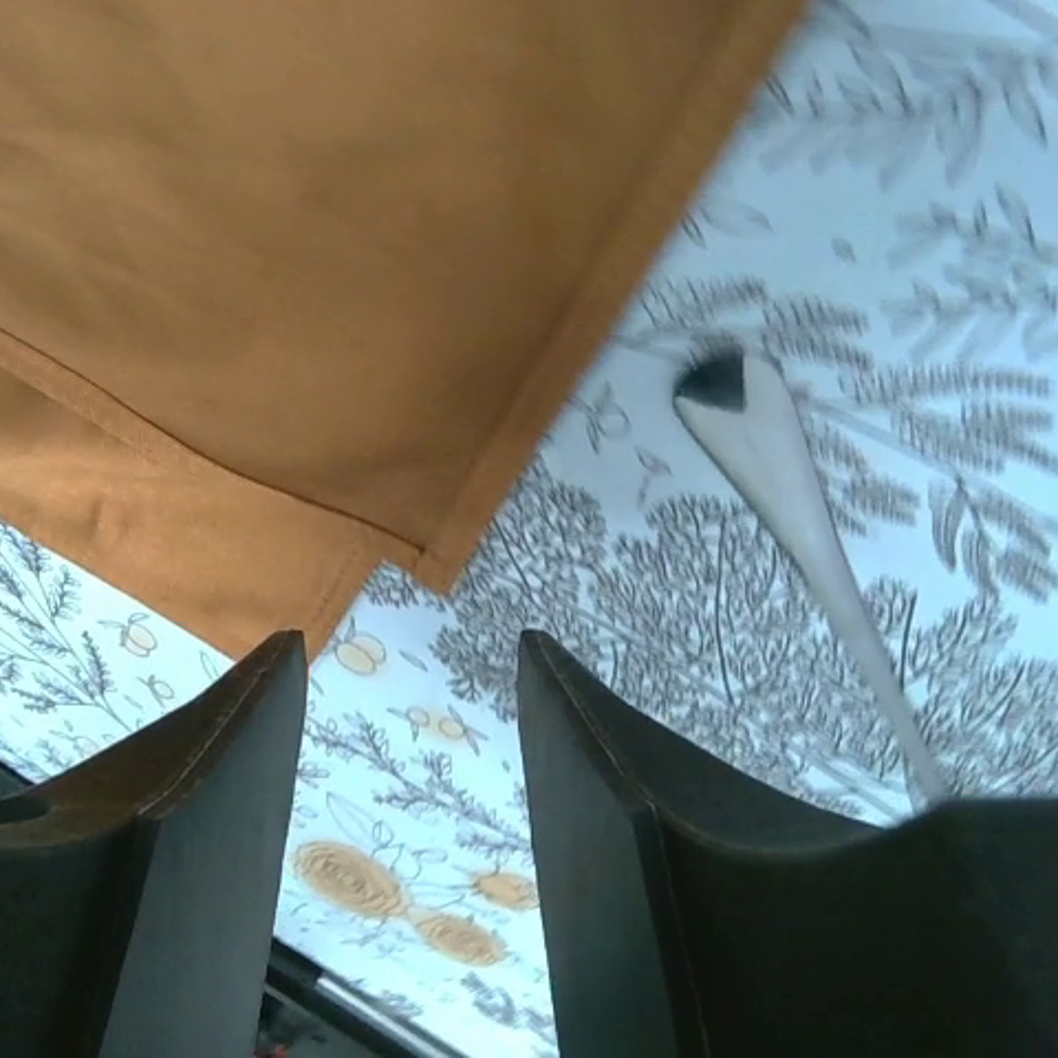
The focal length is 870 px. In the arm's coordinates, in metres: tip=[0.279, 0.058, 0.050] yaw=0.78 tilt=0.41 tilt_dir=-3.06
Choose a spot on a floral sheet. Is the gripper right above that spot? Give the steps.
Floral sheet: pixel (904, 232)
Going straight down, the gripper lands at: (470, 530)
Gap right in the picture ≈ 0.063 m
Gap up in the picture ≈ 0.067 m
Picture right, in the arm's axes = (cos(yaw), sin(yaw)) = (cos(0.78), sin(0.78)) = (0.711, 0.703)
Picture up, in the arm's axes = (-sin(yaw), cos(yaw)) = (-0.703, 0.711)
Move = gap right · picture right + gap up · picture up = 0.063 · (0.711, 0.703) + 0.067 · (-0.703, 0.711) = (-0.002, 0.092) m
Target = tip + move = (0.279, 0.058) + (-0.002, 0.092) = (0.277, 0.150) m
Length of the move = √((-0.002)² + 0.092²) = 0.092 m
Lined up (within 0.02 m)? 0.092 ≥ 0.02, so no
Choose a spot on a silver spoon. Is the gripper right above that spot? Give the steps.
Silver spoon: pixel (732, 397)
Going straight down, the gripper lands at: (470, 530)
Gap right in the picture ≈ 0.044 m
Gap up in the picture ≈ 0.038 m
Picture right, in the arm's axes = (cos(yaw), sin(yaw)) = (cos(0.78), sin(0.78)) = (0.711, 0.703)
Picture up, in the arm's axes = (-sin(yaw), cos(yaw)) = (-0.703, 0.711)
Move = gap right · picture right + gap up · picture up = 0.044 · (0.711, 0.703) + 0.038 · (-0.703, 0.711) = (0.005, 0.058) m
Target = tip + move = (0.279, 0.058) + (0.005, 0.058) = (0.284, 0.116) m
Length of the move = √(0.005² + 0.058²) = 0.058 m
Lined up (within 0.02 m)? 0.058 ≥ 0.02, so no
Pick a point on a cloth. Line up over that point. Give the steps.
Cloth: pixel (232, 292)
Going straight down, the gripper lands at: (470, 530)
Gap right in the picture ≈ -0.047 m
Gap up in the picture ≈ 0.046 m
Picture right, in the arm's axes = (cos(yaw), sin(yaw)) = (cos(0.78), sin(0.78)) = (0.711, 0.703)
Picture up, in the arm's axes = (-sin(yaw), cos(yaw)) = (-0.703, 0.711)
Move = gap right · picture right + gap up · picture up = -0.047 · (0.711, 0.703) + 0.046 · (-0.703, 0.711) = (-0.066, 0.000) m
Target = tip + move = (0.279, 0.058) + (-0.066, 0.000) = (0.213, 0.058) m
Length of the move = √((-0.066)² + 0.000²) = 0.066 m
Already lined up (within 0.02 m)? 0.066 ≥ 0.02, so no
